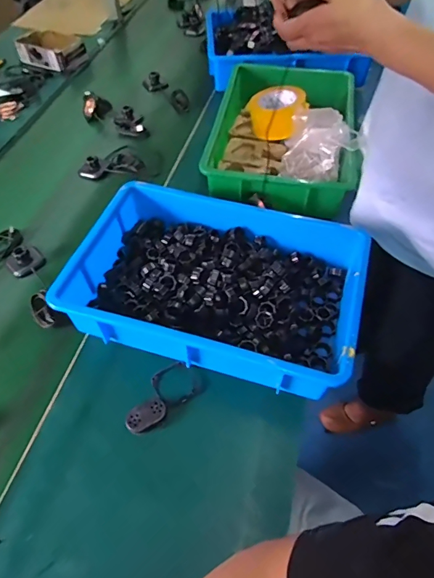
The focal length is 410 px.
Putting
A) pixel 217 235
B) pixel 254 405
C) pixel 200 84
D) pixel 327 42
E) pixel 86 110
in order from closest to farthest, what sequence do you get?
pixel 327 42
pixel 254 405
pixel 217 235
pixel 86 110
pixel 200 84

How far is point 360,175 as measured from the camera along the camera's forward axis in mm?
683

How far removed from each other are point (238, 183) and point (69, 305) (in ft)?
1.208

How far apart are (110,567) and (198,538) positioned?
10.4cm

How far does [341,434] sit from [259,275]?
81.7 centimetres

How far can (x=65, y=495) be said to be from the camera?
19.63 inches

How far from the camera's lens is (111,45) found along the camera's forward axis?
135.9cm

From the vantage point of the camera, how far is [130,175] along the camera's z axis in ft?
2.878

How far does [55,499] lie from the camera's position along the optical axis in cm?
49.5

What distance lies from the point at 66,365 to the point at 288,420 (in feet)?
2.741

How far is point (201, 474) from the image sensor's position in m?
0.537

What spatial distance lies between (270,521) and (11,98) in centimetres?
112.5

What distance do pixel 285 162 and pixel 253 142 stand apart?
10.2 centimetres

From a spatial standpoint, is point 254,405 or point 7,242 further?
point 7,242

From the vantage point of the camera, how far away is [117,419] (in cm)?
54.9

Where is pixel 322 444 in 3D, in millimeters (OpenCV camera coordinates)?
(316, 468, 1246)

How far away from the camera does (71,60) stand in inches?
46.55

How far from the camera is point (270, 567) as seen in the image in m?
0.322

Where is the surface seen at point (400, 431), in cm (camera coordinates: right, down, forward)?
(54.4, 42.3, 122.9)

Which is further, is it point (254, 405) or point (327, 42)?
point (254, 405)

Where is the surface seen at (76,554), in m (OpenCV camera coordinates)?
(-0.160, 0.302, 0.472)

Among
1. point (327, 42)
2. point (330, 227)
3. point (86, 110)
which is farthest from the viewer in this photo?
point (86, 110)

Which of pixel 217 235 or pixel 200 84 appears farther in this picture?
pixel 200 84
